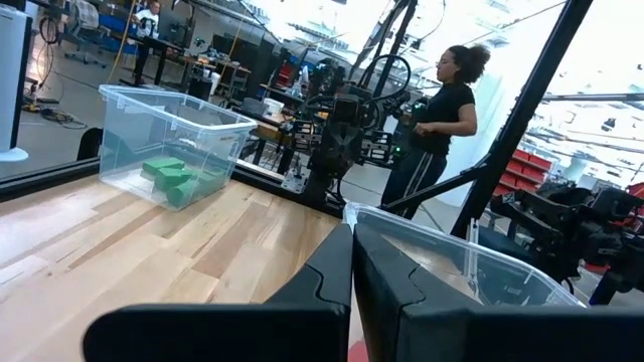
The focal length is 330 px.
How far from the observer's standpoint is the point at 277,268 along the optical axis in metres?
0.473

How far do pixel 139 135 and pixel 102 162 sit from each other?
0.293 feet

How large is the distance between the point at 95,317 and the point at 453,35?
4917mm

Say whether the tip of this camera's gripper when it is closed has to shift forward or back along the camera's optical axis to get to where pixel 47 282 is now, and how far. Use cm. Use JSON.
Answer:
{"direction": "forward", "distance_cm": 19.6}

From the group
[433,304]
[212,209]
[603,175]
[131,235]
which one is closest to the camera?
[433,304]

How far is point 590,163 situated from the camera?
415.8 centimetres

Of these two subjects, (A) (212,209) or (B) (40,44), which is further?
(B) (40,44)

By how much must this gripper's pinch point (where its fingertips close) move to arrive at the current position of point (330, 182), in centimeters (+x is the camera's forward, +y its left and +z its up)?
(65.5, -0.5, 2.2)

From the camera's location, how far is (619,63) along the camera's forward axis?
389.7cm

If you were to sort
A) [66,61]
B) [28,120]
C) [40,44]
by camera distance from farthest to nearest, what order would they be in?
[66,61] → [40,44] → [28,120]

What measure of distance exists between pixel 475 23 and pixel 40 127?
4909 millimetres

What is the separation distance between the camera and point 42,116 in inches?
118.94

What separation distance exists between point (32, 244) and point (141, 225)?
0.119 m

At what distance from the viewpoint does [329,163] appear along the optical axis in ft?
2.472

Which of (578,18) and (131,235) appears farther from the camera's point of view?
(578,18)

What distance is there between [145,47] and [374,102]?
5183 mm

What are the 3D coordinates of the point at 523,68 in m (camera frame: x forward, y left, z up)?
(4.123, -2.549, 1.468)

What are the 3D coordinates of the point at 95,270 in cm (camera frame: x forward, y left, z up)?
(34.1, 24.2, -9.2)

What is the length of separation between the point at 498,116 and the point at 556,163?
103.8cm

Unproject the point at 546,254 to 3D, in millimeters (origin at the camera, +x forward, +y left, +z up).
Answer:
(795, -549, -175)

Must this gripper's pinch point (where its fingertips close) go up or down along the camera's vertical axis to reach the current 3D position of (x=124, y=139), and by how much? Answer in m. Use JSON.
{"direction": "up", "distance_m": 0.087}

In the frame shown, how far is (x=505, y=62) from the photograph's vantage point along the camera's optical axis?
13.825 feet

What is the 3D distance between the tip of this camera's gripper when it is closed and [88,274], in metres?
0.346

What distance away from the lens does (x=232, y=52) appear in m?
4.658

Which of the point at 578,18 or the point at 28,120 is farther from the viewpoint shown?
the point at 28,120

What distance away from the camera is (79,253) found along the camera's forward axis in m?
0.356

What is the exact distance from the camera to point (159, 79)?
474.4 centimetres
